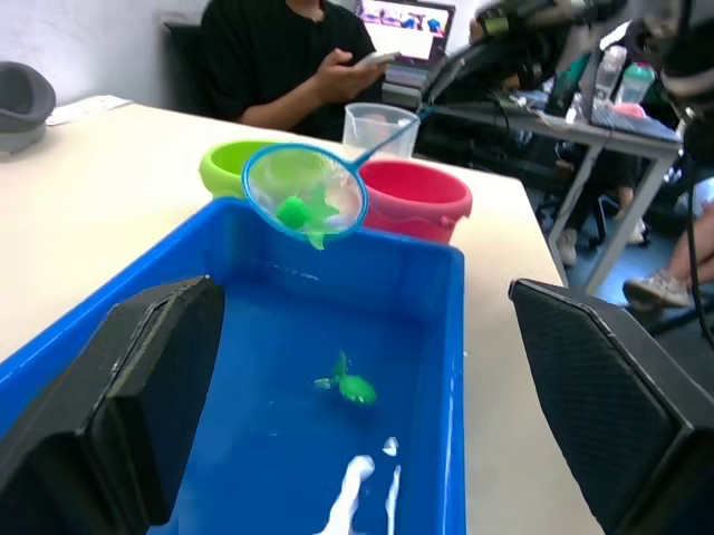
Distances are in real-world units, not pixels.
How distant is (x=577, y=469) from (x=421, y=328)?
26.0cm

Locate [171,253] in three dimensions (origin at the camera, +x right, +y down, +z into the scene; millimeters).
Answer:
(-111, -8, 268)

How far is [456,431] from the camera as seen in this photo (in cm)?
18.1

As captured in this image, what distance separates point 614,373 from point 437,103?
0.282 metres

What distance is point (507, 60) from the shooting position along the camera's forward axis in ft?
0.976

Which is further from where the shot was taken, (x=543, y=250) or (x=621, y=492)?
(x=543, y=250)

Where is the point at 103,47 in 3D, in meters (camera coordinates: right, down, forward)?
(-0.450, -0.394, 0.785)

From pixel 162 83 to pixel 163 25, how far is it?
0.114 m

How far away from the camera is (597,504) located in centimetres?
6.6

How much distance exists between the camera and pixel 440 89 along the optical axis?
303mm

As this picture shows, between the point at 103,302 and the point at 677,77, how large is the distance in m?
0.406

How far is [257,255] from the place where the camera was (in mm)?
341

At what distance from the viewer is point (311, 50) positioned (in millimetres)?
994

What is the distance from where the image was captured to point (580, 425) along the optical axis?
0.229 feet

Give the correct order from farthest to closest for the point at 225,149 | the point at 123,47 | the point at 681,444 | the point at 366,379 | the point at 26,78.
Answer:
the point at 123,47 > the point at 26,78 > the point at 225,149 > the point at 366,379 > the point at 681,444

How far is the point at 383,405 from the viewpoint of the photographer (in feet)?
0.876

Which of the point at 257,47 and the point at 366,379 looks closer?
the point at 366,379
